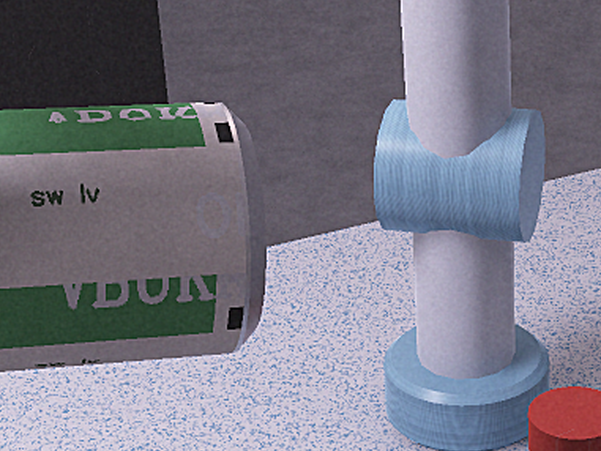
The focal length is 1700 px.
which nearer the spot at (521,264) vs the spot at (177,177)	the spot at (177,177)
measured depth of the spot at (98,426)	892mm
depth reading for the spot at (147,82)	2152mm
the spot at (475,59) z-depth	762mm
